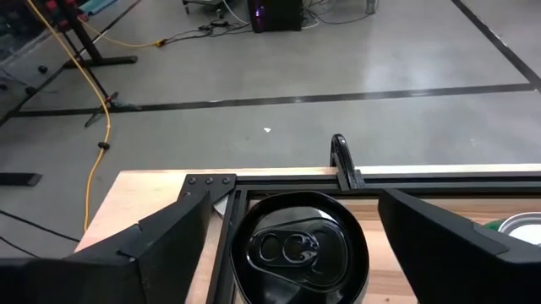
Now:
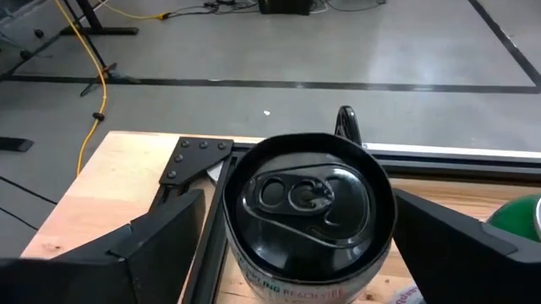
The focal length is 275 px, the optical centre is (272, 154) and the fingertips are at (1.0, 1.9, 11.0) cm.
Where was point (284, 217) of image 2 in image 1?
[280, 268]
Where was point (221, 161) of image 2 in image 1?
[227, 195]
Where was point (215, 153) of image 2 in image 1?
[221, 187]
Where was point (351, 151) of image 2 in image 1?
[332, 204]
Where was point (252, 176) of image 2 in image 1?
[253, 231]
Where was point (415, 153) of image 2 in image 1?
[407, 174]
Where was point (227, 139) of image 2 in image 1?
[231, 174]
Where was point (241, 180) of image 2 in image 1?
[244, 233]
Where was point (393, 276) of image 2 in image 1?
[394, 295]
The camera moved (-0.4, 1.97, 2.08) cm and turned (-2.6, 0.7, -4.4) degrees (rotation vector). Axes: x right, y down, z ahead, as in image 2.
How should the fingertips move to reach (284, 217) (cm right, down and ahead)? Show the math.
In image 1: (280, 268)
Lens distortion: small
Without the rotation = (280, 268) rotated by (2.6, -0.7, 4.4) degrees = (268, 254)
Disparity in y = 254 − 217 = 37 px
Pixels from centre = 254 − 154 = 100 px
Depth = (focal length × move down − pixels from centre × move ahead) ÷ disparity = (275 × 1.97 − 100 × 2.08) ÷ 37 = (541.75 − 208) ÷ 37 = 333.75 ÷ 37 = 9.0 cm
Right of the camera = (x − centre x) × depth ÷ focal length = (284 − 272) × 9.0 ÷ 275 = 0.4 cm
Down from the camera = (y − centre y) × depth ÷ focal length = (217 − 154) × 9.0 ÷ 275 = 2.1 cm
Offset = (right, down, depth) − fingertips = (0.4, 2.1, 9.0) − (1.0, 1.9, 11.0) = (-0.6, 0.2, -2.0) cm
Between the fingers? yes
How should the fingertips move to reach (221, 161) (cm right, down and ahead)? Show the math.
In image 1: (227, 195)
Lens distortion: small
Without the rotation = (227, 195) rotated by (2.6, -0.7, 4.4) degrees = (221, 179)
Disparity in y = 179 − 161 = 18 px
Pixels from centre = 179 − 154 = 25 px
Depth = (focal length × move down − pixels from centre × move ahead) ÷ disparity = (275 × 1.97 − 25 × 2.08) ÷ 18 = (541.75 − 52) ÷ 18 = 489.75 ÷ 18 = 27.2 cm
Right of the camera = (x − centre x) × depth ÷ focal length = (221 − 272) × 27.2 ÷ 275 = -5.0 cm
Down from the camera = (y − centre y) × depth ÷ focal length = (161 − 154) × 27.2 ÷ 275 = 0.7 cm
Offset = (right, down, depth) − fingertips = (-5.0, 0.7, 27.2) − (1.0, 1.9, 11.0) = (-6.0, -1.2, 16.2) cm
Between the fingers? no
